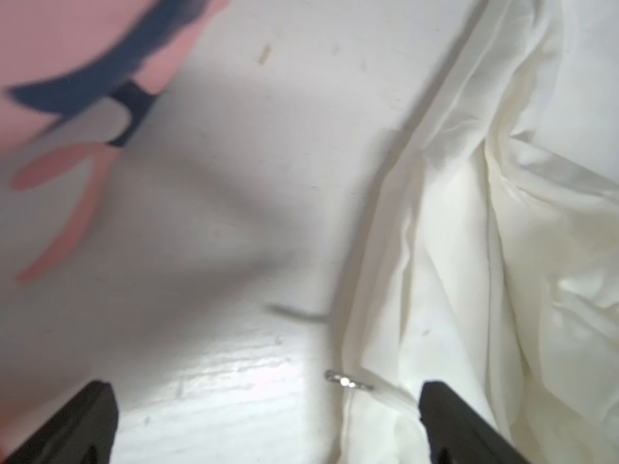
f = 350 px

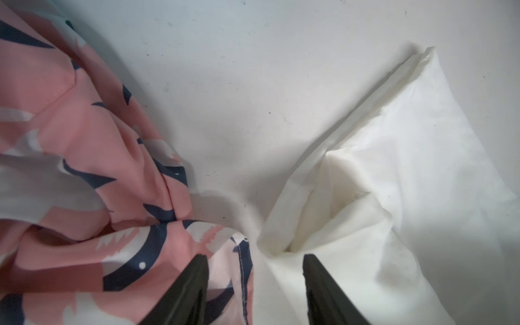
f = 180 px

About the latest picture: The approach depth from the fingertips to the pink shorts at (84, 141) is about 3.9 centimeters.
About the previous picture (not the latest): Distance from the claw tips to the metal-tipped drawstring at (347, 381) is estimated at 4.9 centimeters.
